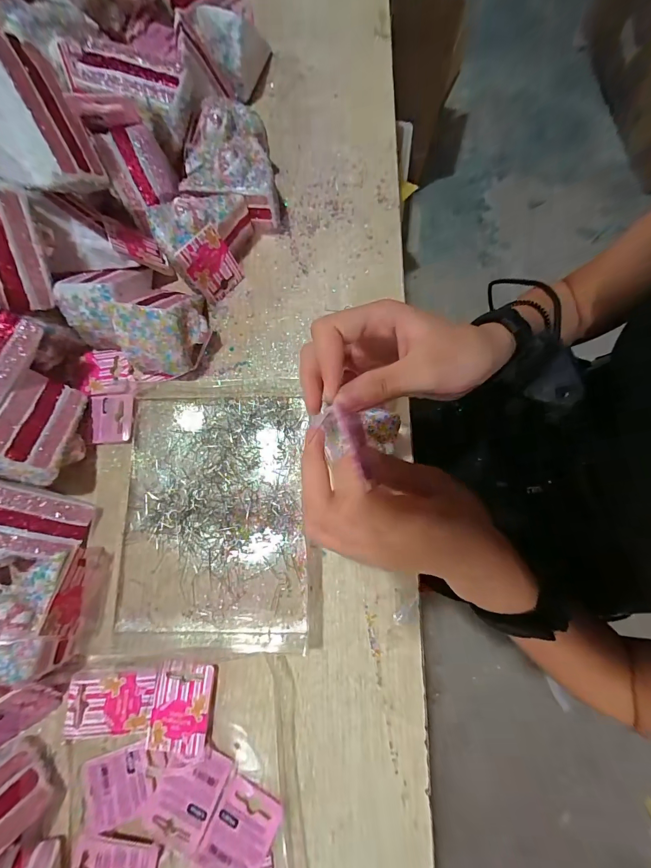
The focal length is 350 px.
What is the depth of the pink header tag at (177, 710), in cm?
27.1
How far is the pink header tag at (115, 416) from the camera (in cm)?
32.6
